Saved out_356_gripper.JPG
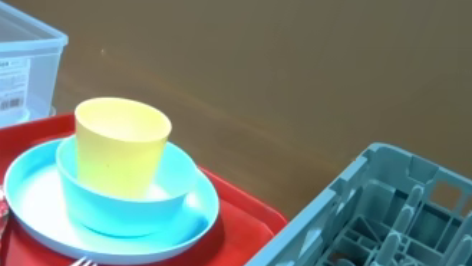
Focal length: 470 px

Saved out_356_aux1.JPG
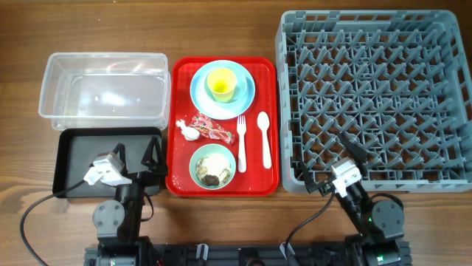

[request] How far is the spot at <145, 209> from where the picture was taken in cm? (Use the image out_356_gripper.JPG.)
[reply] 37 centimeters.
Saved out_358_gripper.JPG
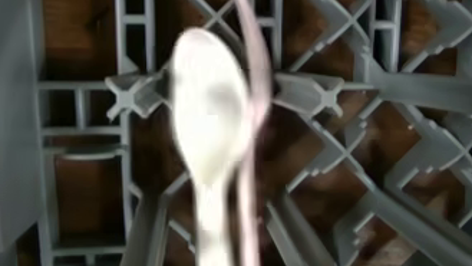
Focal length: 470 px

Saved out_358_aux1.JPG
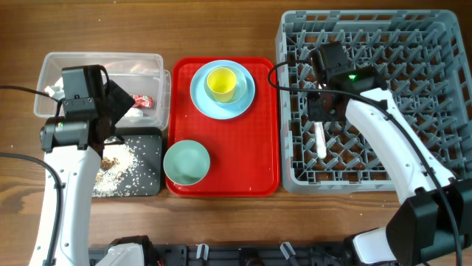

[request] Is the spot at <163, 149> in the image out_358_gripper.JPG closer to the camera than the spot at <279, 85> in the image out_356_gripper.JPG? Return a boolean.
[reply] True
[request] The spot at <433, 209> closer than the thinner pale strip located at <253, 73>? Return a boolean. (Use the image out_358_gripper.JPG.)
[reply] False
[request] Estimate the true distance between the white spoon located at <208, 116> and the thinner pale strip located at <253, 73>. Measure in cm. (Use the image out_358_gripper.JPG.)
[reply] 2 centimeters.
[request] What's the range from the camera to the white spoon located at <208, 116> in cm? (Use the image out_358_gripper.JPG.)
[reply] 17 centimeters.
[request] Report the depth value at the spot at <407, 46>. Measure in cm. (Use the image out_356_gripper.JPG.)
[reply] 56 centimeters.
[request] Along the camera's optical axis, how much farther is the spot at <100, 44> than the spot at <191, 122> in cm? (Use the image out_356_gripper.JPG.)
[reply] 16 centimeters.
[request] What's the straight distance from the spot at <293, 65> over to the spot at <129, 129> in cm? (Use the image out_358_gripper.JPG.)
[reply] 8 centimeters.
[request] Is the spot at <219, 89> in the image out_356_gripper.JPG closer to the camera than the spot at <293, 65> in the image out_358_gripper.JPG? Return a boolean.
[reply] False
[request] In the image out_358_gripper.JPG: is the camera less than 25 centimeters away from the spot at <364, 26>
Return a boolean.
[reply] True
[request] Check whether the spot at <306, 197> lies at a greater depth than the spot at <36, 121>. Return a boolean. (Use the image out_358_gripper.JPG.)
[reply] True
